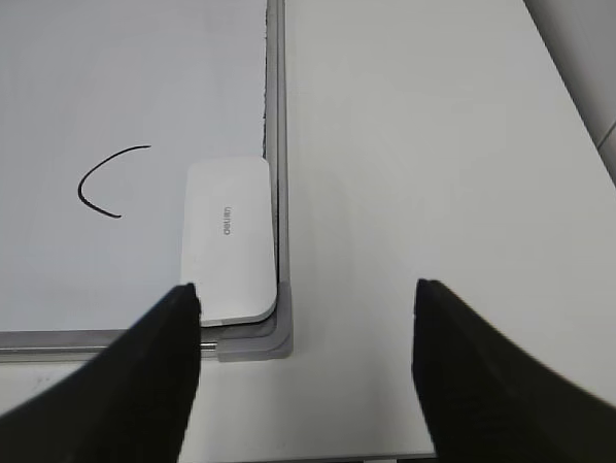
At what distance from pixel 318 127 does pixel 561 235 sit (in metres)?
0.21

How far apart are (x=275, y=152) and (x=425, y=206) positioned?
130 mm

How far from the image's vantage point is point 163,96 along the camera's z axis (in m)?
0.46

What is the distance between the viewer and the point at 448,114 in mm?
457

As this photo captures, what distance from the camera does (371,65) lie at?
19.50 inches

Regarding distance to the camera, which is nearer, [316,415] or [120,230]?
[316,415]

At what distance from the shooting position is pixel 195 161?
1.364 feet

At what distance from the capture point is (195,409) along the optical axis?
1.038 ft

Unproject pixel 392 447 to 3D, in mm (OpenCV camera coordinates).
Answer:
(50, 126, 304)

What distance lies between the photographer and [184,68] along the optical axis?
1.582ft

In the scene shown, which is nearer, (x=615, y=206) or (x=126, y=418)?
(x=126, y=418)

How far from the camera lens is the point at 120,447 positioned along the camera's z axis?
0.242 feet

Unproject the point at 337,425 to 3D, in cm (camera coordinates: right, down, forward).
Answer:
(1.8, 11.6, 31.1)

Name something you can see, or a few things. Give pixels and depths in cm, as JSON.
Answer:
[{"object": "white table", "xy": [421, 167], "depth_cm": 42.2}]

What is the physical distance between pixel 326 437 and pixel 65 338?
0.18 metres

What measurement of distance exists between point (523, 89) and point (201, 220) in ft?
1.08

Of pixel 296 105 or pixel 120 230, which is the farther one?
pixel 296 105

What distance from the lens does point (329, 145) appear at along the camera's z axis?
0.43m
